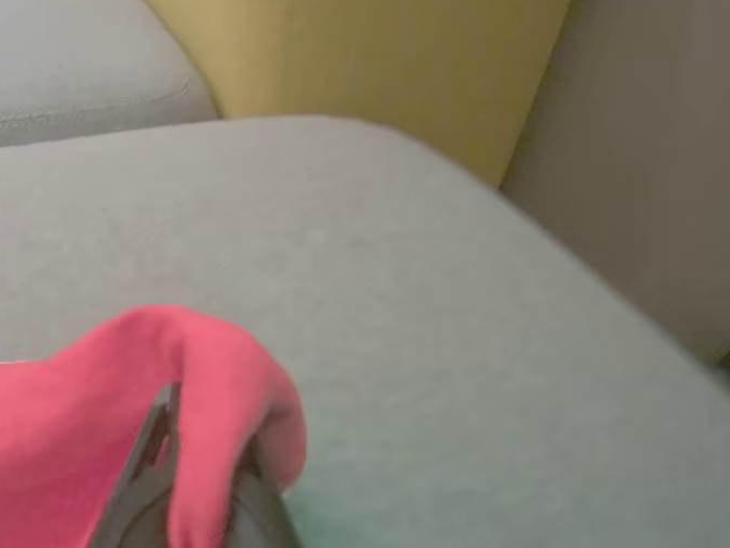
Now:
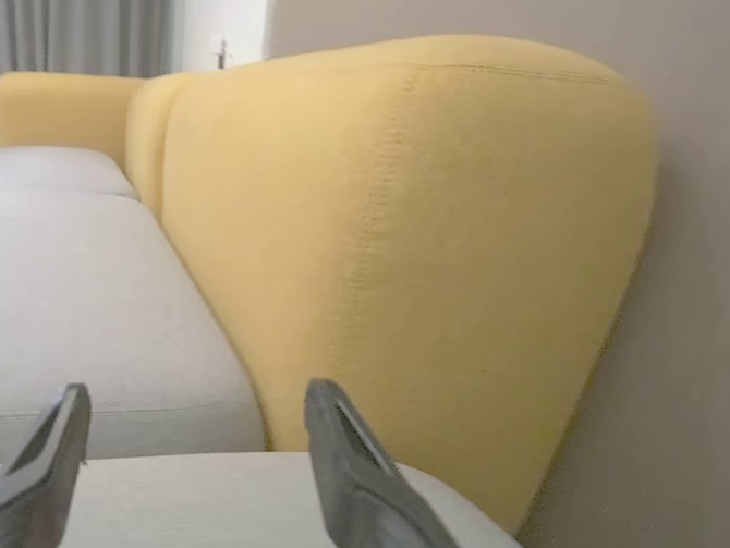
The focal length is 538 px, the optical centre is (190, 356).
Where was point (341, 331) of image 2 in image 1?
out of view
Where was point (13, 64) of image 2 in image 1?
out of view
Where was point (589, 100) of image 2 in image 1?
out of view
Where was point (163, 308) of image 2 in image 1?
[106, 19]
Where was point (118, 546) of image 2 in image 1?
[48, 181]
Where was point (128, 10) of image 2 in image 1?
out of view
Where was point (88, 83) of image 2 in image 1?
out of view
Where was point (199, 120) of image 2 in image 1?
out of view
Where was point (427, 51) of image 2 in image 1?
out of view
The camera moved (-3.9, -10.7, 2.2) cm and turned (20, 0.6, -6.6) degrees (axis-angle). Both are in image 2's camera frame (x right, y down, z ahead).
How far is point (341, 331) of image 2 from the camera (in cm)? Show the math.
Match in image 1: out of view, so can't triangulate
Estimated depth ≈ 49.0 cm
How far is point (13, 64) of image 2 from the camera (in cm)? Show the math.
Match in image 1: out of view, so can't triangulate
Estimated depth ≈ 313.0 cm
